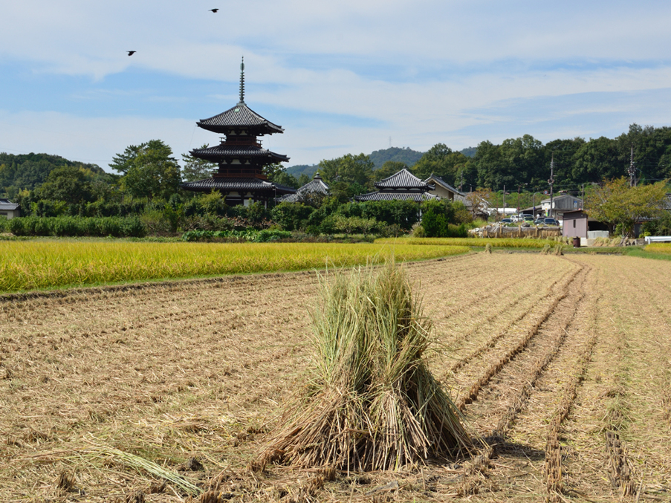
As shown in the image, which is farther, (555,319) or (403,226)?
(403,226)

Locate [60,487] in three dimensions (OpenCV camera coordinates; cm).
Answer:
(-146, 125, 279)

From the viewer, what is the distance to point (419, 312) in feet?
11.6

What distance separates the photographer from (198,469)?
10.3 ft

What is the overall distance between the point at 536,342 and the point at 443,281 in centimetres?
657

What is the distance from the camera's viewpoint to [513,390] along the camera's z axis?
485 centimetres

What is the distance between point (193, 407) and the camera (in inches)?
162

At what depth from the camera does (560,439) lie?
375 centimetres

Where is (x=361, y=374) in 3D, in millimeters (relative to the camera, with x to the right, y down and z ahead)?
(161, 763, 3317)

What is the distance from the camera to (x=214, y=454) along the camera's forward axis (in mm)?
3327

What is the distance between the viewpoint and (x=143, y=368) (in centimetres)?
513

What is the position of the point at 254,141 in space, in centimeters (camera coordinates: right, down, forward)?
(-622, -843, 4065)

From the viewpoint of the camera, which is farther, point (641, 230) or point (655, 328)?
point (641, 230)

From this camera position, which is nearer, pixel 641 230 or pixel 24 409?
pixel 24 409

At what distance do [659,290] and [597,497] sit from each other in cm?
1131

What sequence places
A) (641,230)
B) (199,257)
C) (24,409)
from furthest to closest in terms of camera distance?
(641,230), (199,257), (24,409)

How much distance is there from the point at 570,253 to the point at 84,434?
1223 inches

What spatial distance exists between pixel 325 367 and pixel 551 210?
70.3 metres

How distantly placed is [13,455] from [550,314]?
8.08 metres

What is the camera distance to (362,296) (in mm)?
3350

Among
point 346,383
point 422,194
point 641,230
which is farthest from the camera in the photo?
point 422,194

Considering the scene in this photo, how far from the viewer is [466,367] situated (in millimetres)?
5518

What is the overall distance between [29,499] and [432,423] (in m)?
2.27
